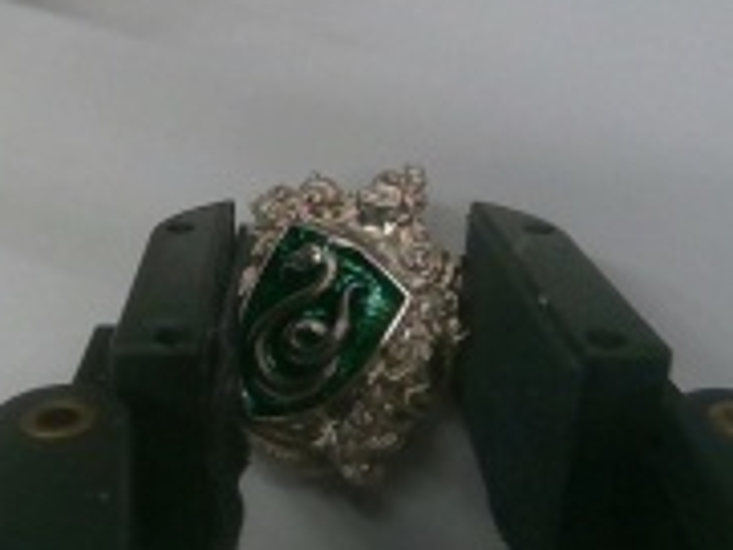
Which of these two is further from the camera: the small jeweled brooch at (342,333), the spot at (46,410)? small jeweled brooch at (342,333)
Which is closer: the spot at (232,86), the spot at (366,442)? spot at (366,442)
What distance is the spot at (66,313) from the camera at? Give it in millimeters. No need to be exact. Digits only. 120
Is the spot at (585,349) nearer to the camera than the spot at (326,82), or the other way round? spot at (585,349)
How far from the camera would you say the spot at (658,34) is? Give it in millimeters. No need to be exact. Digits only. 138
